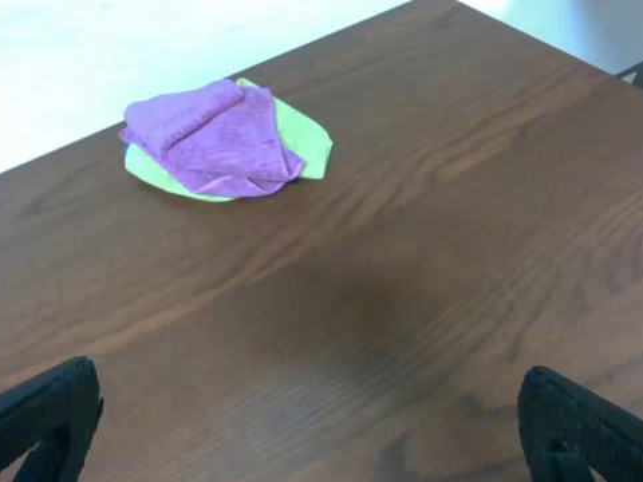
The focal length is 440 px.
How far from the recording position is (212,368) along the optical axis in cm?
36.1

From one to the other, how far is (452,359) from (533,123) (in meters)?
0.305

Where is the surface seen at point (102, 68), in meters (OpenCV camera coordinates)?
(-0.293, -0.230, 0.566)

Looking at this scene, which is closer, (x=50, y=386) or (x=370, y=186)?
(x=50, y=386)

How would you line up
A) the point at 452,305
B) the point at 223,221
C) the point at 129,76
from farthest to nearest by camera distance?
the point at 129,76, the point at 223,221, the point at 452,305

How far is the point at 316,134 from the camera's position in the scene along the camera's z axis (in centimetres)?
48.9

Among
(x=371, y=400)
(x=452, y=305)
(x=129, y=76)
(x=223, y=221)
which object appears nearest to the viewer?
(x=371, y=400)

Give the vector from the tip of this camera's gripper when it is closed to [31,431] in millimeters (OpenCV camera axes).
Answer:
(-46, -2, -23)

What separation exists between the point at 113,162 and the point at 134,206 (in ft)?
0.318

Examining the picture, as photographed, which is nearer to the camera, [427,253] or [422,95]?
[427,253]

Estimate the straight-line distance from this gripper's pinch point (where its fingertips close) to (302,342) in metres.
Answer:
0.277

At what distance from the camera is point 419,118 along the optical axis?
525 mm

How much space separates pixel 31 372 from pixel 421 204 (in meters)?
0.397

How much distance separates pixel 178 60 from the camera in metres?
0.607

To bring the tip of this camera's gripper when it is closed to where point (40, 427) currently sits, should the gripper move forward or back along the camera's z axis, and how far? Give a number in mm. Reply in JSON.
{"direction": "back", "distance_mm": 21}

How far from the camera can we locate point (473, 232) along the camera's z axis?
0.416m

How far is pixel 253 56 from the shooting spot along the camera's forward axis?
654 millimetres

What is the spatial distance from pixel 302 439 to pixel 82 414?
0.851 feet

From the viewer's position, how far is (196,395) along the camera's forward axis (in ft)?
1.141

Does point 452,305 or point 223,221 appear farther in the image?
point 223,221

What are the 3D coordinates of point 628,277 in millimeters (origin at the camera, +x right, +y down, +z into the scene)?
(257, 31, 370)

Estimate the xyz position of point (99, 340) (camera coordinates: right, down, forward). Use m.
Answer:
(-0.202, 0.091, 0.388)

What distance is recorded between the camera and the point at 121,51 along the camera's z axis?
1.855 feet

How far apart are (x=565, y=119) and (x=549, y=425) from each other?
19.73 inches

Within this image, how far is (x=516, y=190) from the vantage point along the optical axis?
441mm

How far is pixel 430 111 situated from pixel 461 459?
0.386 metres

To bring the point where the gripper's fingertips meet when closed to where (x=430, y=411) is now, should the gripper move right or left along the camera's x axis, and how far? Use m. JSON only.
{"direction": "right", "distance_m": 0.084}
